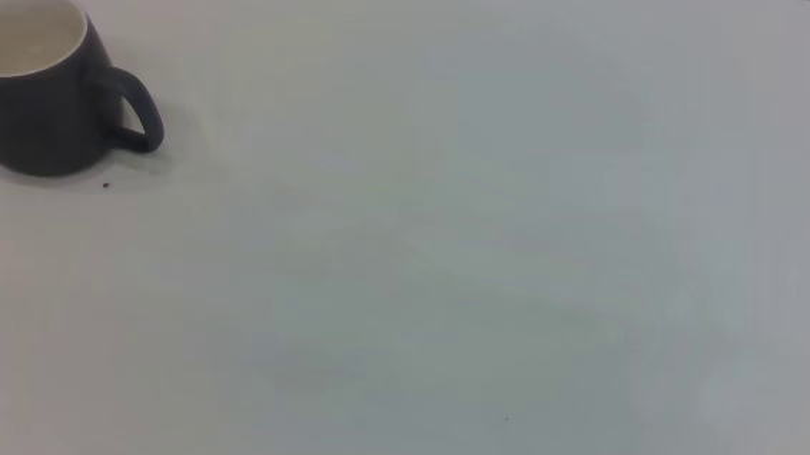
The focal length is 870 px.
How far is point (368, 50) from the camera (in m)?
0.655
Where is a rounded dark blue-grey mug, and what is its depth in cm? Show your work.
Pixel: (62, 90)
Endpoints: (81, 9), (81, 169)
Size in pixels = 169 − 9 = 160 px
Real size ≈ 9.9 cm
Distance from the camera = focal length × real size / size in pixels = 870 × 9.9 / 160 = 53.8 cm
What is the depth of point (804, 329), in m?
0.567
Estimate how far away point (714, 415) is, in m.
0.528
